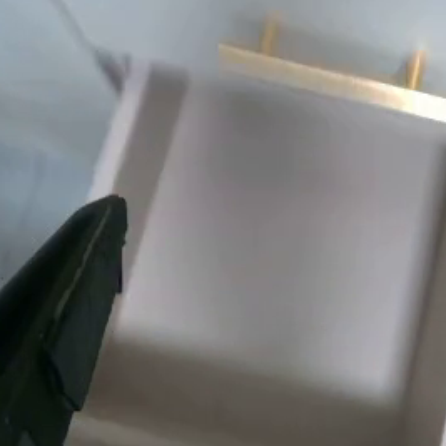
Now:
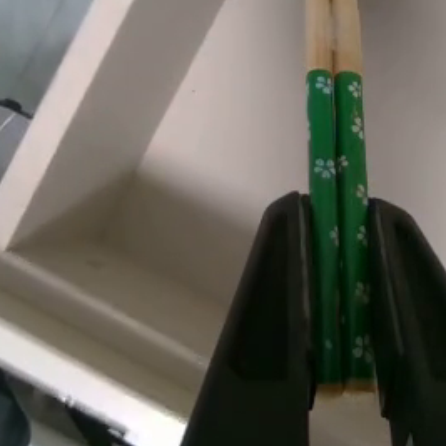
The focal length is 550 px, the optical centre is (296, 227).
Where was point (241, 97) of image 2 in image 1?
[176, 272]
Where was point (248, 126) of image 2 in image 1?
[185, 290]
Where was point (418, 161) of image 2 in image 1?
[306, 284]
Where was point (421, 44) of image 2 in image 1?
[287, 208]
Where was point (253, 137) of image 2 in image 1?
[190, 297]
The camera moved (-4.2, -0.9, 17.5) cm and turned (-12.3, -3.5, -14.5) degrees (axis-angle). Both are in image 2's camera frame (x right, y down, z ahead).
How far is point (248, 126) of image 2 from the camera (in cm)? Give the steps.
In image 1: (185, 290)
Lens distortion: small
With the camera's turn undone = (185, 290) rotated by (12.3, 3.5, 14.5) degrees = (222, 147)
Shift in x = 222 - 248 = -26 px
Pixels from centre = 222 - 296 = -74 px
Depth = (focal length * move right - pixels from centre * move ahead) / shift = (550 * (-4.2) - (-74) * 17.5) / (-26) = (-2310 - (-1295)) / (-26) = -1015 / (-26) = 39.0 cm
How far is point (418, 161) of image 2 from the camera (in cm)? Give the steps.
In image 1: (306, 284)
Lens distortion: small
With the camera's turn undone = (306, 284) rotated by (12.3, 3.5, 14.5) degrees = (340, 172)
Shift in x = 340 - 418 = -78 px
Pixels from centre = 340 - 296 = 44 px
Depth = (focal length * move right - pixels from centre * move ahead) / shift = (550 * (-4.2) - 44 * 17.5) / (-78) = (-2310 - 770) / (-78) = -3080 / (-78) = 39.5 cm
